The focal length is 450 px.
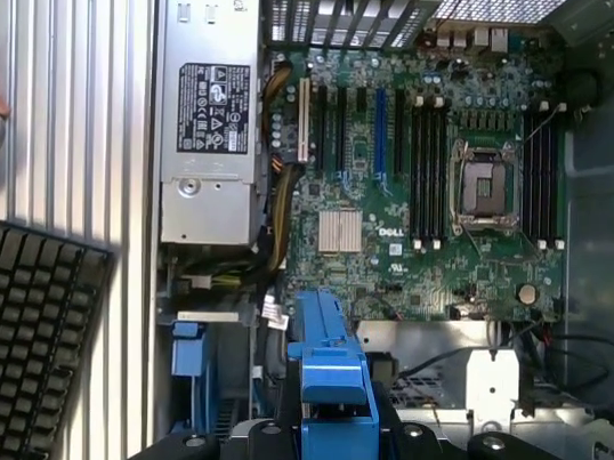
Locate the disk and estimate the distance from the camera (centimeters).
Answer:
(331,369), 11.3 centimeters

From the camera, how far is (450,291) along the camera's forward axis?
487 millimetres

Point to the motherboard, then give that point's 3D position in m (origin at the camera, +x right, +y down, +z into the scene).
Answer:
[434,169], at (0.136, -0.065, 0.482)

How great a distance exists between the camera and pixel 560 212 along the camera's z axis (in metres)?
0.49

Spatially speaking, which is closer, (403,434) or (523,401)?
(403,434)

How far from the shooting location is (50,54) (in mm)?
476

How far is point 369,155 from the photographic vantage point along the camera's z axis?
47.7 cm

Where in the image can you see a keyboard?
(13, 353)

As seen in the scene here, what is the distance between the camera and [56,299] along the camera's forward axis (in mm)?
443

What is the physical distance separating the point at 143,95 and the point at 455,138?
0.34m

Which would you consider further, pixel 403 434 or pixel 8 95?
pixel 8 95

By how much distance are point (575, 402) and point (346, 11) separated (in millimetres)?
419

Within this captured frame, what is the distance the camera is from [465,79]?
1.595 ft

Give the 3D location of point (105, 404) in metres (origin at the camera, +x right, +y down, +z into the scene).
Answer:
(-0.218, 0.189, 0.480)

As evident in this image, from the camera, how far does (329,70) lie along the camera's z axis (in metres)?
0.47

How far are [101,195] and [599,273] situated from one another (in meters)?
0.52

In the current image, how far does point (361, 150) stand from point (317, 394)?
0.39 m

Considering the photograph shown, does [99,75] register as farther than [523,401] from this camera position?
Yes

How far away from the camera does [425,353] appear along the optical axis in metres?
0.50

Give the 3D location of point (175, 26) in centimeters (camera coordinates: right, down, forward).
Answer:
(-9.4, -14.6, 31.5)
